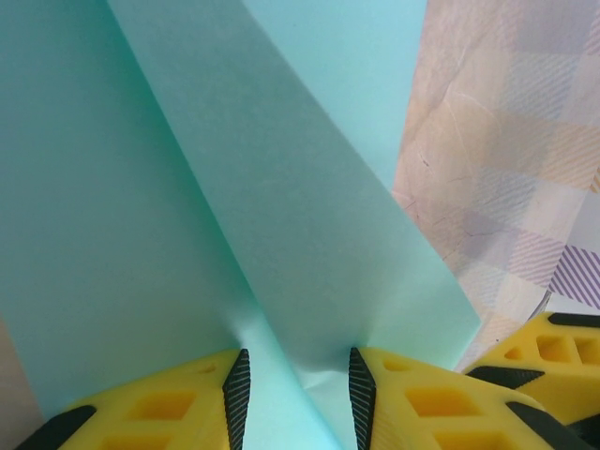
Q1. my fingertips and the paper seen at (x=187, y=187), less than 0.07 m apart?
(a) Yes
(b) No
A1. (a) Yes

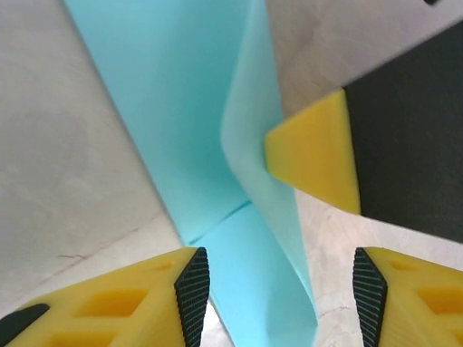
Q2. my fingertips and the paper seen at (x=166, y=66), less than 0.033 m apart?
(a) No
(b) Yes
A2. (a) No

